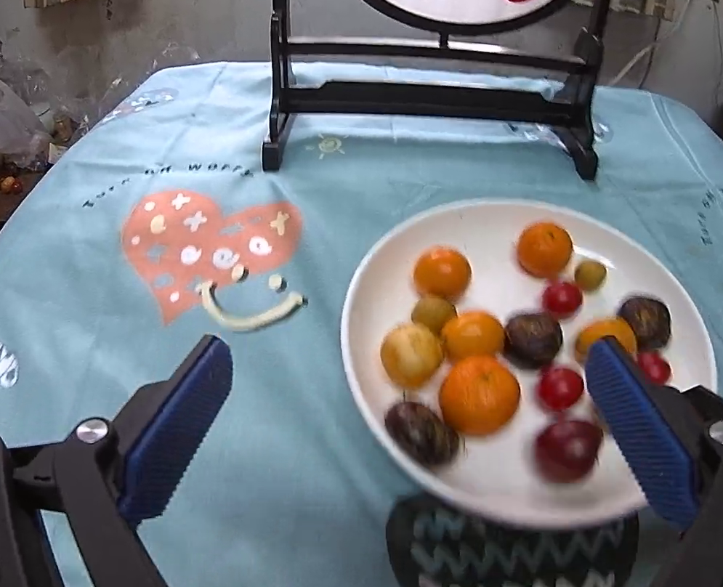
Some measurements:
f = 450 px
[INFO] the surface at x=626, y=22 depth (centimeters): 83.5
[INFO] distance the surface at x=302, y=484 to the surface at x=180, y=558 (centimeters): 8.5
[INFO] depth at the surface at x=665, y=447 (centimeters): 6.8
[INFO] point-to-point distance the surface at x=142, y=32–the surface at x=229, y=147 (centimeters): 83.0
[INFO] the surface at x=229, y=147 depth (from camera) (centimeters): 45.3
[INFO] estimated depth of the surface at x=302, y=484 (centimeters): 23.5
[INFO] depth at the surface at x=180, y=558 (centimeters): 19.9
[INFO] which nearer the surface at x=546, y=403 or the surface at x=142, y=32: surface at x=546, y=403
